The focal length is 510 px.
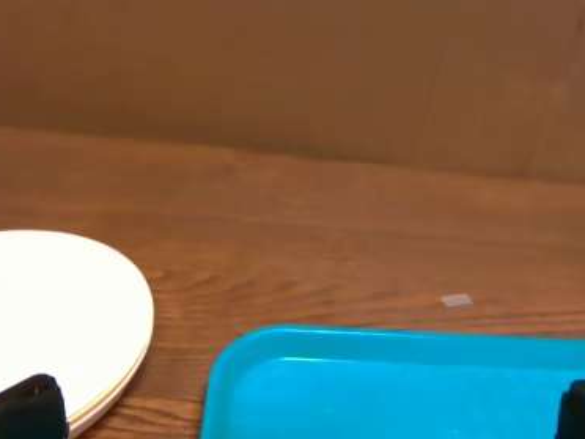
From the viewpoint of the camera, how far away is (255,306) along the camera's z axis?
374mm

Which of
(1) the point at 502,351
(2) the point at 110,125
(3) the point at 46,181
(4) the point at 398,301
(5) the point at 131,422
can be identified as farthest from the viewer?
(2) the point at 110,125

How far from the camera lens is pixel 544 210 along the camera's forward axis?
558 mm

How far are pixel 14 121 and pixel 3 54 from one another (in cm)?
7.9

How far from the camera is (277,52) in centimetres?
55.6

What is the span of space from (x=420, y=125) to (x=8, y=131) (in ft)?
1.566

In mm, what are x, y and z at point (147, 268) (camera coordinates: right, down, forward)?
(-113, 38, 402)

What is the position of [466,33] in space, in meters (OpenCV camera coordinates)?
(0.186, -0.199, 0.539)

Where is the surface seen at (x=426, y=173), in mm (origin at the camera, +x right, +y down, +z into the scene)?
(162, -55, 609)

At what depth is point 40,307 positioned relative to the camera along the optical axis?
1.122 ft

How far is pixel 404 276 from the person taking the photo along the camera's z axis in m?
0.425

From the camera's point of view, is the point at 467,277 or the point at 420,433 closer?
the point at 420,433

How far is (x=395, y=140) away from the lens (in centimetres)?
60.8

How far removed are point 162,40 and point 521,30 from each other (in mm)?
385

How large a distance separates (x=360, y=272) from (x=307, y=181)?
0.163 meters

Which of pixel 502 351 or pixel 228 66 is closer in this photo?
pixel 502 351

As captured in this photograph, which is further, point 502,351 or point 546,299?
point 546,299

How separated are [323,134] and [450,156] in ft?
0.522

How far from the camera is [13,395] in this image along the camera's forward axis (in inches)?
3.27

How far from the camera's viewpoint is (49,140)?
583 millimetres

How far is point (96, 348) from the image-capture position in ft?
1.014

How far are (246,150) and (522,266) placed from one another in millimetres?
335

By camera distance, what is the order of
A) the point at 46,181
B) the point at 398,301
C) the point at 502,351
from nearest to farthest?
the point at 502,351
the point at 398,301
the point at 46,181
